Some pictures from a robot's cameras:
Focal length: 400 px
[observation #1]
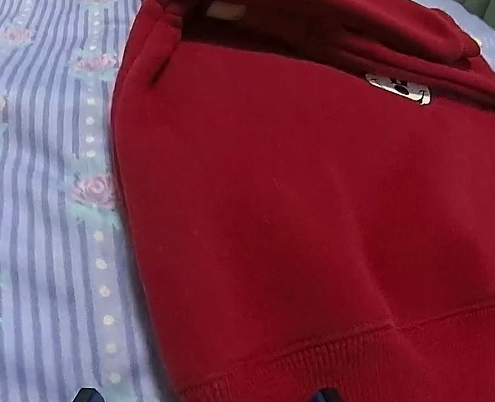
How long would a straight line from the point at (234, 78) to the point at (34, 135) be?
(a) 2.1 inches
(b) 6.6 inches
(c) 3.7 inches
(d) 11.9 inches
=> c
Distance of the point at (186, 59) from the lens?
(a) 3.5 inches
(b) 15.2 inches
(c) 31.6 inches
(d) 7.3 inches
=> d
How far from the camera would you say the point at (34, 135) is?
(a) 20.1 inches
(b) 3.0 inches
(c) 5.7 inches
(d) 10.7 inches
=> c
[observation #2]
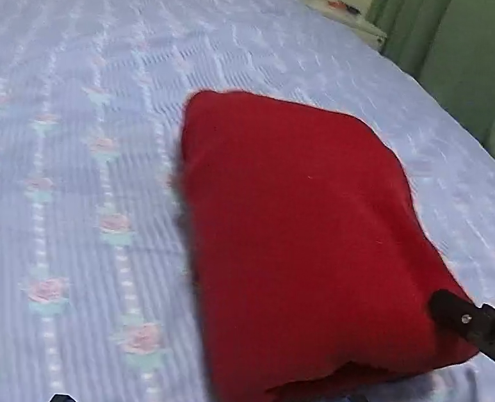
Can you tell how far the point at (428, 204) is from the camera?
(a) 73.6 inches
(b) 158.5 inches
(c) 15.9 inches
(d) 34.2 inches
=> c
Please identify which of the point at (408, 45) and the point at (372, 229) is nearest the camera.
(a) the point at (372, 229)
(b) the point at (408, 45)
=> a
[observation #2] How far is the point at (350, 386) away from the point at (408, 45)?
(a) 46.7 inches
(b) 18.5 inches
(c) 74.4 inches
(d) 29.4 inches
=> c
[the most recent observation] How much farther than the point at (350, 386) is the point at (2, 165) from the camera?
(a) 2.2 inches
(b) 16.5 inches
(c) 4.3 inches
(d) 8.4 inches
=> a
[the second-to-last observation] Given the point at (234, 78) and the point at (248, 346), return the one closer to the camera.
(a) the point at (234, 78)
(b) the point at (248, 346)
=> b
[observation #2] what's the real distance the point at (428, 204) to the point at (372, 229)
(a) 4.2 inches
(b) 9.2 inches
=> b
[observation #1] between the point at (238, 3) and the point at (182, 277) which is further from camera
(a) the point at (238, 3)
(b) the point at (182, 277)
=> a
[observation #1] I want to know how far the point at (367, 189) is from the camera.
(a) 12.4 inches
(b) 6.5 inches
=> b
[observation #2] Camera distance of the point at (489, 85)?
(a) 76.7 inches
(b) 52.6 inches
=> b
